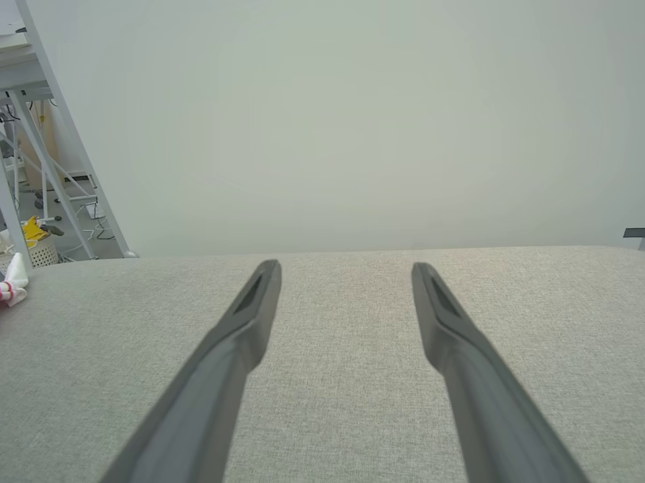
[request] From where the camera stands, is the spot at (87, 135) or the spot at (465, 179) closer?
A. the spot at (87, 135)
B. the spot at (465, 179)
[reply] B
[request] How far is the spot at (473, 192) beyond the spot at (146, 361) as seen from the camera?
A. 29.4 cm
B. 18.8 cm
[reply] A
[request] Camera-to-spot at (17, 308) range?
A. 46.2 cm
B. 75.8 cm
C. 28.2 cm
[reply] A
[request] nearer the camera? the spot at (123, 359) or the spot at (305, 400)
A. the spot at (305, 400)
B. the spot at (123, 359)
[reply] A
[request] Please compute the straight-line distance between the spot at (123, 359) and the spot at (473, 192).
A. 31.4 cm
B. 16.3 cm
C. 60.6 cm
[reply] C
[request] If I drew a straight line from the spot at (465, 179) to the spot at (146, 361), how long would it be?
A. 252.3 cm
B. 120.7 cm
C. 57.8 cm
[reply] C
